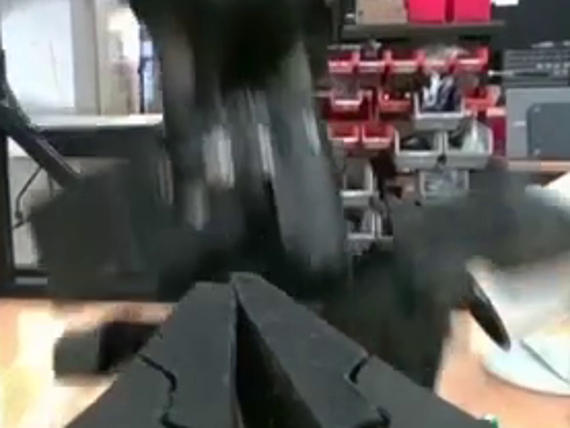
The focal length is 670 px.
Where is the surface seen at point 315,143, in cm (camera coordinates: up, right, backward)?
(2.2, 0.9, -20.7)

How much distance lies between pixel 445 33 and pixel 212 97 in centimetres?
222.1

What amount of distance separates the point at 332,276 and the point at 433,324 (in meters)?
0.029

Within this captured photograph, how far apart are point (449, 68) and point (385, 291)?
2199 mm

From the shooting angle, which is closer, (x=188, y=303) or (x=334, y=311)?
(x=188, y=303)

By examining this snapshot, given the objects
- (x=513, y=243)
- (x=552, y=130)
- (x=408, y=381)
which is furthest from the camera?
(x=552, y=130)

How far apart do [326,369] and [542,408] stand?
21.32 inches

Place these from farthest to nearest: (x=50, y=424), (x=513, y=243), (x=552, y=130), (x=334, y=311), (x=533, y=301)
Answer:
(x=552, y=130) → (x=533, y=301) → (x=50, y=424) → (x=334, y=311) → (x=513, y=243)

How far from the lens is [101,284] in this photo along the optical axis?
7.07 inches

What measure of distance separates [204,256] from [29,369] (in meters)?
0.486

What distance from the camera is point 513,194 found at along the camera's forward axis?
0.173 meters

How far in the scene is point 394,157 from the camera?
2284 mm

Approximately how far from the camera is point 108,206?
0.179 metres

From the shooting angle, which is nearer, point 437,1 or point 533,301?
point 533,301

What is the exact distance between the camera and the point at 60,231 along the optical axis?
0.186m

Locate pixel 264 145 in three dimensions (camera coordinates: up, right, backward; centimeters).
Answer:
(2.0, -0.7, -19.5)

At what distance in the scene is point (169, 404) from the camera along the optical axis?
0.210 feet

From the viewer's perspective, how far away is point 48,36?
4.557 meters

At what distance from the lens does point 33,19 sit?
178.73 inches

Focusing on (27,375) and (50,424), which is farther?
(27,375)

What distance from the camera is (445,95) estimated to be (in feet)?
7.499

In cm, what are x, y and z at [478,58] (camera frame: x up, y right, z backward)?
(50.5, 61.0, -227.8)

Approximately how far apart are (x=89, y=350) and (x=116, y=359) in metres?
0.013
